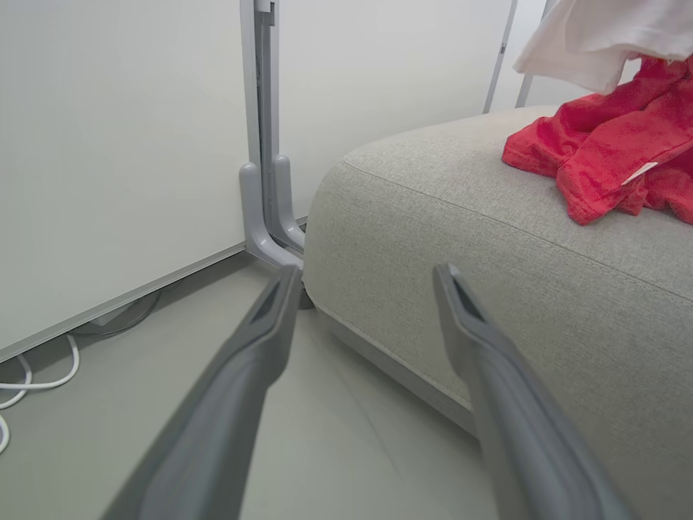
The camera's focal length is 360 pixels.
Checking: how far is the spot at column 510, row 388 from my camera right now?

Looks like 6.0 centimeters.

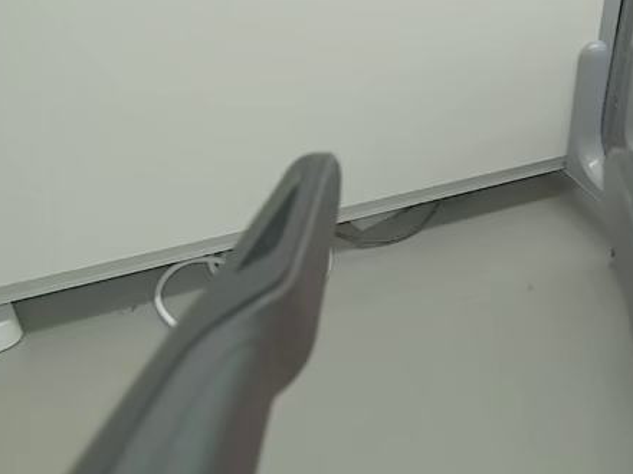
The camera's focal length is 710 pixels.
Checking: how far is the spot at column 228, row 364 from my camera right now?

Looks like 7.9 centimeters.

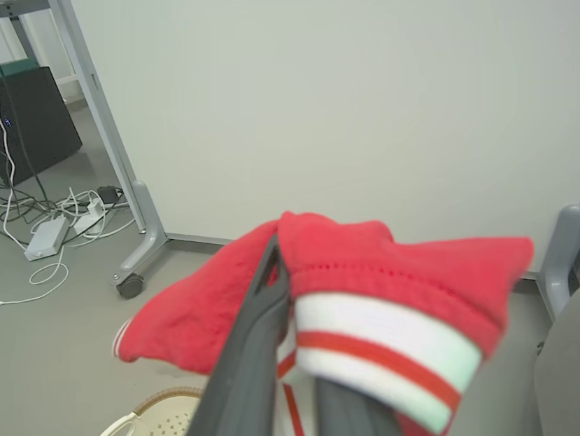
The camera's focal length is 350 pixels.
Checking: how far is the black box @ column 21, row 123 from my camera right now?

Looks like 167.7 centimeters.

